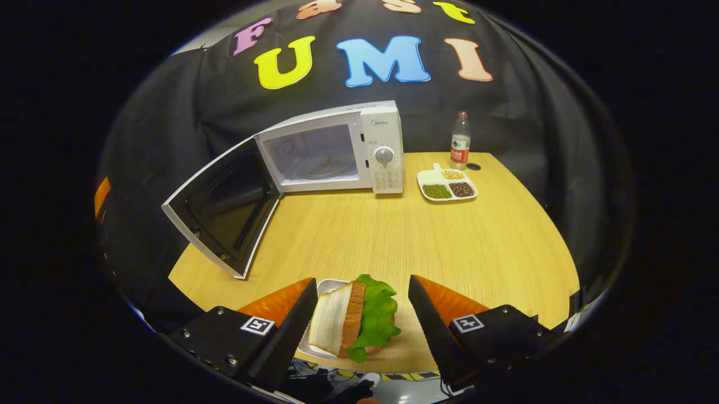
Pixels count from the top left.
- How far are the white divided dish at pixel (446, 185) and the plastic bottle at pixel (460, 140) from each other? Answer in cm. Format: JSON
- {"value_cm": 18.4}
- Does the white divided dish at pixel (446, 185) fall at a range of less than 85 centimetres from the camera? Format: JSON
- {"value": true}
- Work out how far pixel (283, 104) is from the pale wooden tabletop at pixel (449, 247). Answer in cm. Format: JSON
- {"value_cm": 83.5}
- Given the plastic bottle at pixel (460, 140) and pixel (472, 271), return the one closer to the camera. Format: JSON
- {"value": "pixel (472, 271)"}
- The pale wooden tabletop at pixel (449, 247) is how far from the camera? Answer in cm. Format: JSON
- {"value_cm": 30.0}
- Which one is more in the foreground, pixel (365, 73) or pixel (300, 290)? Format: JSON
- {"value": "pixel (300, 290)"}
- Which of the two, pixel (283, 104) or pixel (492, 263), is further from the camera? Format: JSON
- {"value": "pixel (283, 104)"}
